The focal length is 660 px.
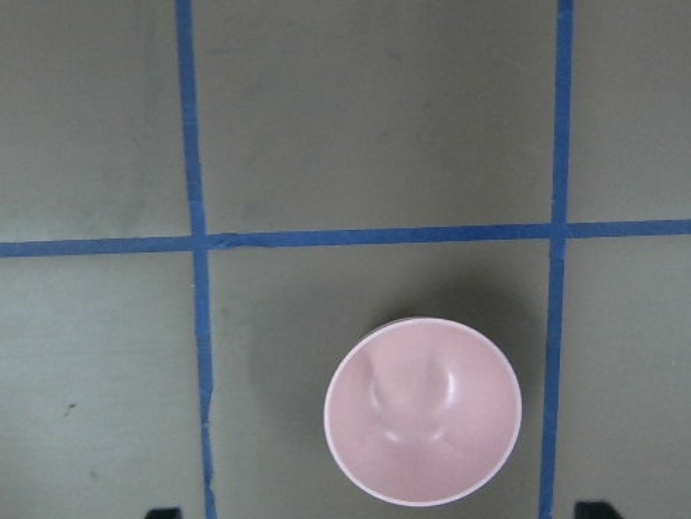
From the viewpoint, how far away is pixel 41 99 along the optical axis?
410mm

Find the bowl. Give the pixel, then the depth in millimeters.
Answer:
(422, 408), 444 millimeters

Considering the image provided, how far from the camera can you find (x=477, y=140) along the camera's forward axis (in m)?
0.424

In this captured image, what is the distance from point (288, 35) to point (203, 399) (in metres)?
0.244

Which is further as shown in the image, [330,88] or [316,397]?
[316,397]

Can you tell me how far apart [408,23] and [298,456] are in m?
0.295

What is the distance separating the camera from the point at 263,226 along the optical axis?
0.427 meters

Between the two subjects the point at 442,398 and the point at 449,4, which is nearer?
the point at 449,4

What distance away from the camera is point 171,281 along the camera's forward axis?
1.409 feet

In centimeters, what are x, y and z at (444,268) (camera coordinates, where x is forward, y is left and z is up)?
(43.6, -6.6, -0.6)

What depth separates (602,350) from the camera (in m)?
0.447

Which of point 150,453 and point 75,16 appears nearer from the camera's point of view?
point 75,16

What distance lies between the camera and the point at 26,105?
0.410 meters

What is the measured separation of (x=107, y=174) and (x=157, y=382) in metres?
0.142

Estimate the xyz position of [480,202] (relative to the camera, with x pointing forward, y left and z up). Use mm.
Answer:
(430, -87, 37)

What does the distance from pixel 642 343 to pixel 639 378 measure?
0.98 inches

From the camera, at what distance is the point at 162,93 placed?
413 millimetres

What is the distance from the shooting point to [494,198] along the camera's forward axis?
0.430 meters
